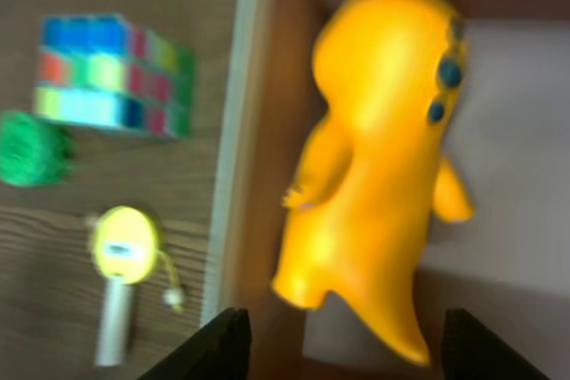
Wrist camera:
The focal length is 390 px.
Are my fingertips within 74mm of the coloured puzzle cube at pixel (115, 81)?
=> no
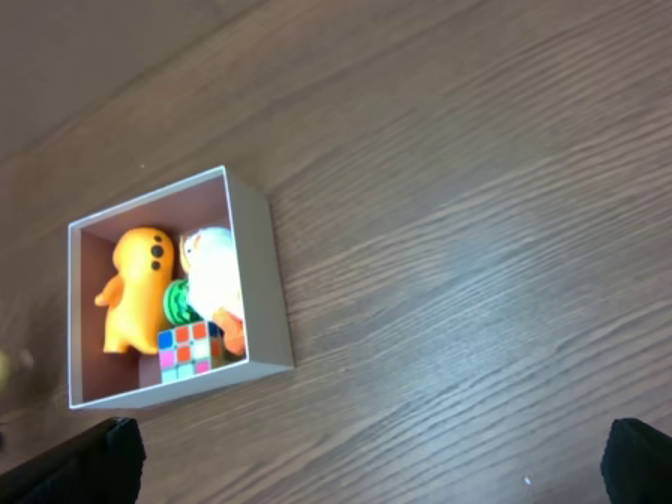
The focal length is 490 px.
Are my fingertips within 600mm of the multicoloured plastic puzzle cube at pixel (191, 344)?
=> yes
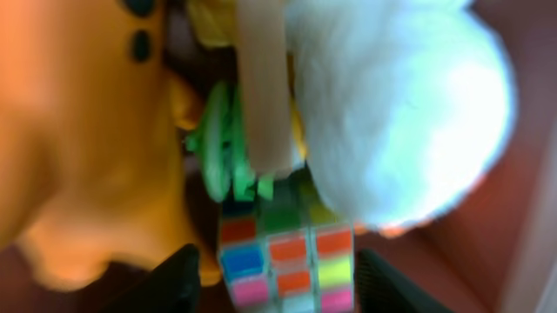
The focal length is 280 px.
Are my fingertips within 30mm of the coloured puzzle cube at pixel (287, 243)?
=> yes
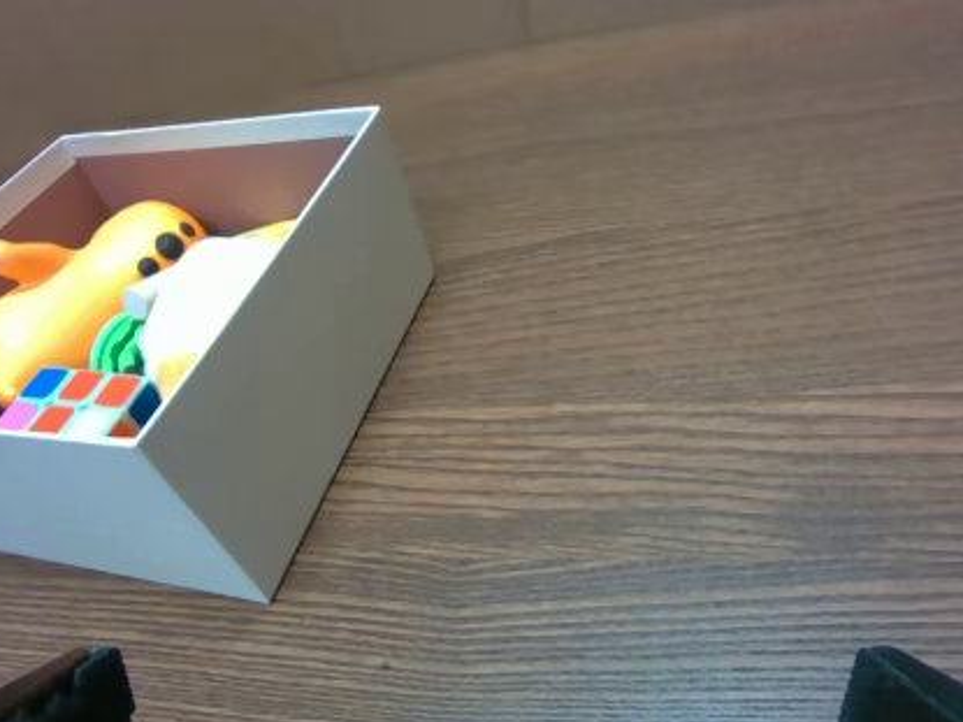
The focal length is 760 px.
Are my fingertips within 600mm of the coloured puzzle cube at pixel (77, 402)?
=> yes
